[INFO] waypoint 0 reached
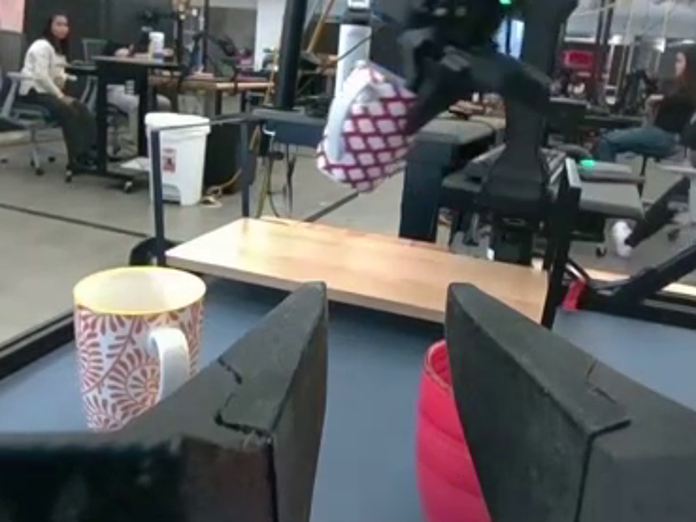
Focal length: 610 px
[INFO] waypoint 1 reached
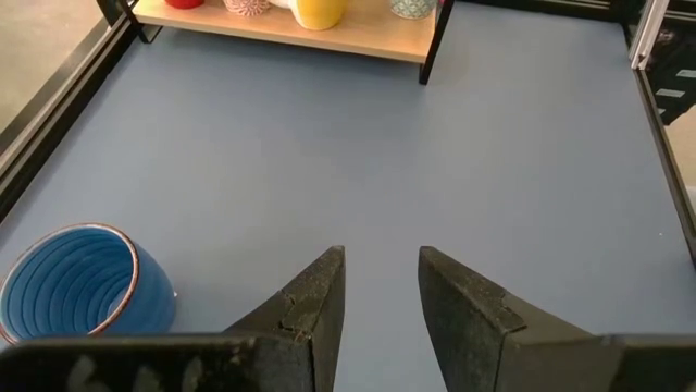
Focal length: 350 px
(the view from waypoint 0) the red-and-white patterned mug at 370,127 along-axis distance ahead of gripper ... 42.3 cm
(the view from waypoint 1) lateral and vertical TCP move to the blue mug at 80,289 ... 23.2 cm left, then 11.1 cm down
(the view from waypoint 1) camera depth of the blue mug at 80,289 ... 28.5 cm
